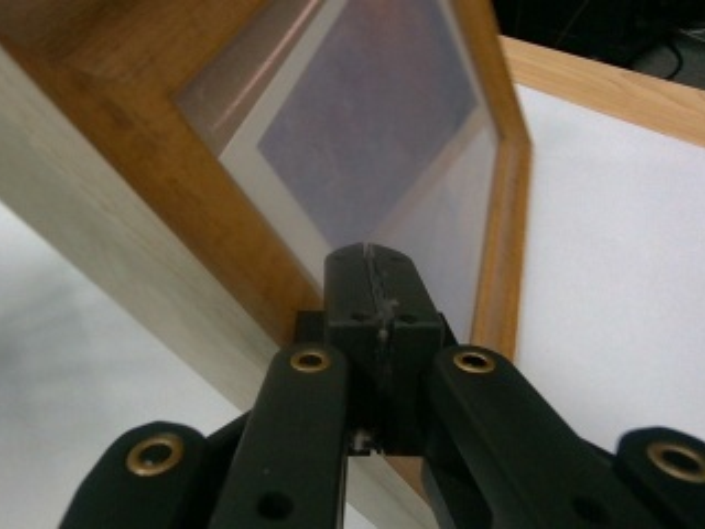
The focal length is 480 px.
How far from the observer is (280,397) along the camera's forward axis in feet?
0.211

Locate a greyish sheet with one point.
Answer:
[380, 133]

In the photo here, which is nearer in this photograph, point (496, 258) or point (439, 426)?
point (439, 426)

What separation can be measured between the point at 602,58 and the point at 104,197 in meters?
1.670

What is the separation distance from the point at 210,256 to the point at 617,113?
37.3 centimetres

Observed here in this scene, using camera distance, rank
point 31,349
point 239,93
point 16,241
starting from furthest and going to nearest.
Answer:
point 16,241, point 31,349, point 239,93

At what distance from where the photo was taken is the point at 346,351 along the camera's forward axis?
8.1 centimetres

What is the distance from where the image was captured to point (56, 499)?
0.199 meters

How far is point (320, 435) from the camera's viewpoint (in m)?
0.058

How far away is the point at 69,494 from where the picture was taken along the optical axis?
200mm

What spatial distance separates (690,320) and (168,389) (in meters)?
0.246

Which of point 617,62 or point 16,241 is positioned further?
point 617,62

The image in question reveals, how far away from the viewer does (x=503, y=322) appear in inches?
9.11

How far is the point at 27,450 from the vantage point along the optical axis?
0.215 metres

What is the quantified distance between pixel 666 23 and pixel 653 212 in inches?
64.18

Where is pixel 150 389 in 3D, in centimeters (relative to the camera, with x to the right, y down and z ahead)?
(-10.1, 6.2, 23.2)

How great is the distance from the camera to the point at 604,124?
1.094 feet

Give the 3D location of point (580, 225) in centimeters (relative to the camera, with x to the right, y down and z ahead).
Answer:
(12.5, -2.1, 27.4)
